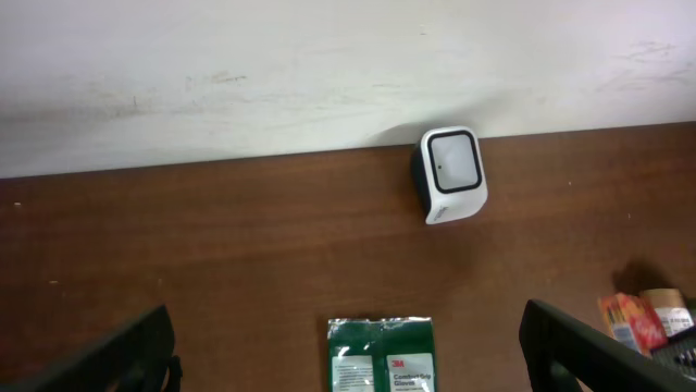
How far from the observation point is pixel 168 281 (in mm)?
461

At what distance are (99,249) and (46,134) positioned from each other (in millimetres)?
156

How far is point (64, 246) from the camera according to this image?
46.1cm

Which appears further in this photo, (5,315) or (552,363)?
(5,315)

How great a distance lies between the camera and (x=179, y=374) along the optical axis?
1.328 ft

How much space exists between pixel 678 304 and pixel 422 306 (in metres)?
0.360

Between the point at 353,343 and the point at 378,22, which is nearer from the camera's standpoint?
the point at 378,22

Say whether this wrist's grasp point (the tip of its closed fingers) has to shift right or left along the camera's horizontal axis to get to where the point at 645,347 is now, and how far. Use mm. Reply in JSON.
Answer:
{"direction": "right", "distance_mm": 278}

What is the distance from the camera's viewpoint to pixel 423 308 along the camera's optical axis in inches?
19.20

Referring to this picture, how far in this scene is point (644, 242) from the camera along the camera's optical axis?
57.7 cm

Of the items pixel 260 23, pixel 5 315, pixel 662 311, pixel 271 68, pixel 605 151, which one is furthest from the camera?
pixel 605 151

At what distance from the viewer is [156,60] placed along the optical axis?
348 millimetres

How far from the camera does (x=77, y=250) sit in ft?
1.513

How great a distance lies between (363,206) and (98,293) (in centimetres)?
37.0

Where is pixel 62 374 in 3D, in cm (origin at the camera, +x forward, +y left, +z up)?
(6.4, 5.2, -3.2)

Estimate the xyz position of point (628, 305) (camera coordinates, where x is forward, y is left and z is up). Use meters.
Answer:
(0.354, -0.281, -0.109)

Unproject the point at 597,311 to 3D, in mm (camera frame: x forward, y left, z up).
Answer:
(518, -366, -169)

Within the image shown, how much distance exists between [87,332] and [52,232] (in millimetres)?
147

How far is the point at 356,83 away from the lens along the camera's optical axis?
16.97 inches

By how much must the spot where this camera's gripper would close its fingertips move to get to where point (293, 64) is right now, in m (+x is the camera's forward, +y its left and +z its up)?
(0.290, 0.062, 0.179)

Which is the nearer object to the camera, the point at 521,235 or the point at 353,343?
the point at 353,343

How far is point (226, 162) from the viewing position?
0.537 m

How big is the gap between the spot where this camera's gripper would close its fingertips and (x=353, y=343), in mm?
391

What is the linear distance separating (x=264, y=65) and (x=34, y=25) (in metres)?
0.193

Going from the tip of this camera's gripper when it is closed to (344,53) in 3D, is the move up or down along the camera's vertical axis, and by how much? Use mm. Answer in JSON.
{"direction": "up", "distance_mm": 189}

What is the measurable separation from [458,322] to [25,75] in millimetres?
567

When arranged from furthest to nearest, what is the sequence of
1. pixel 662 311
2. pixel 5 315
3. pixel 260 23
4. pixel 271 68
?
pixel 662 311, pixel 5 315, pixel 271 68, pixel 260 23
